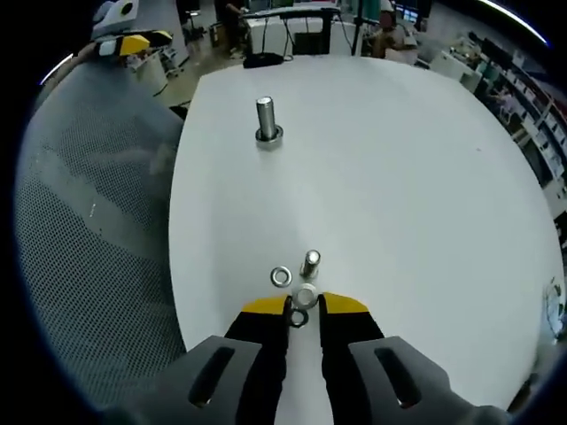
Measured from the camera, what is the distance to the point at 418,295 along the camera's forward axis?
0.156 meters

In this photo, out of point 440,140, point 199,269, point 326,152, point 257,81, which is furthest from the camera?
point 257,81

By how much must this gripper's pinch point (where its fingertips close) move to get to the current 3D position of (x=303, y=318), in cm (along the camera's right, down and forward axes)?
(-0.3, 4.2, 2.7)

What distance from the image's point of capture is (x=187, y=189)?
21.8 cm

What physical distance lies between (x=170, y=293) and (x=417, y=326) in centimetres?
28.4

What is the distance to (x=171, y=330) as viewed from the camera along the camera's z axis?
147 millimetres

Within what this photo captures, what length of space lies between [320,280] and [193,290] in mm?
131

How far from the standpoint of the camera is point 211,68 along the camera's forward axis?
256.6cm

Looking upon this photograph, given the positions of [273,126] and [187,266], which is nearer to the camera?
[187,266]

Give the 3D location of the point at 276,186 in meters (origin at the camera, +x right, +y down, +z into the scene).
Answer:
(-0.020, -0.031, 0.216)

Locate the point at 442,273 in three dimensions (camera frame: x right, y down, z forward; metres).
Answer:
(0.176, 0.072, 0.163)

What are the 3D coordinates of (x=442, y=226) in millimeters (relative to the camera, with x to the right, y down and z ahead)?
(194, 18, 189)

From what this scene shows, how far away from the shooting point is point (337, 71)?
37.8 centimetres

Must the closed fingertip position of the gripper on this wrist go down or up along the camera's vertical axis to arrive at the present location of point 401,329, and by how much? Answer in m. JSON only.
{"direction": "down", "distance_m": 0.065}

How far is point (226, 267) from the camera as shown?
175 millimetres

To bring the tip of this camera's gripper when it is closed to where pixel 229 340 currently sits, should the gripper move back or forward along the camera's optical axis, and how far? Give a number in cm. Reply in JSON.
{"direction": "back", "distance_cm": 7.1}

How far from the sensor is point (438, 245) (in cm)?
17.8

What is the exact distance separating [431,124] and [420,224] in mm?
261

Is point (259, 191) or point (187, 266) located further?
point (259, 191)

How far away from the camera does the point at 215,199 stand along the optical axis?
0.689 ft

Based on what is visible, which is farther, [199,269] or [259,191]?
[259,191]

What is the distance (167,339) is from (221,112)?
0.364 metres

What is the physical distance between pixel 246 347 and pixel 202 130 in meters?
0.324

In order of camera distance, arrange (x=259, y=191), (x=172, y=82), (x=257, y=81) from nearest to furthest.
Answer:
(x=259, y=191), (x=257, y=81), (x=172, y=82)

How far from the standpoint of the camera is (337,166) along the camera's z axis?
22.8 centimetres

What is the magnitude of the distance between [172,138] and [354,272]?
0.359 meters

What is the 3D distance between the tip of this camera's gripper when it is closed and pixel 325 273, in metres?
0.048
